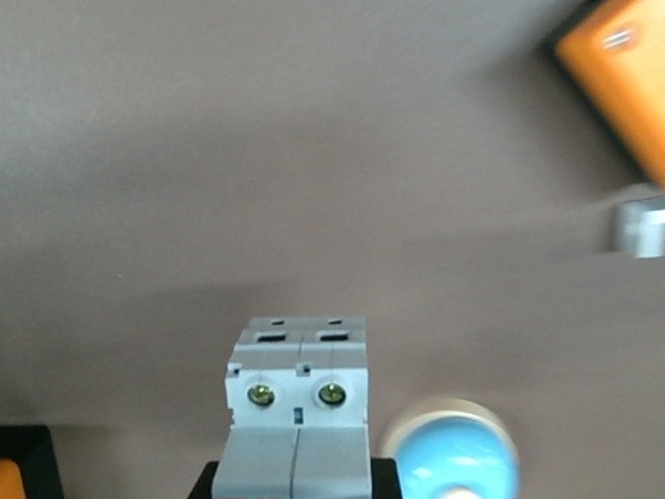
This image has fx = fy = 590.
(1) For this image, is the breaker at (298, 441) less than 30 cm away from the camera? (Y/N)
Solution: Y
(2) For this image, is point (568, 429) less than 10 cm away from the camera? (Y/N)
Solution: N
(3) For this image, is point (311, 444) less than 31 cm away from the camera? (Y/N)
Solution: Y
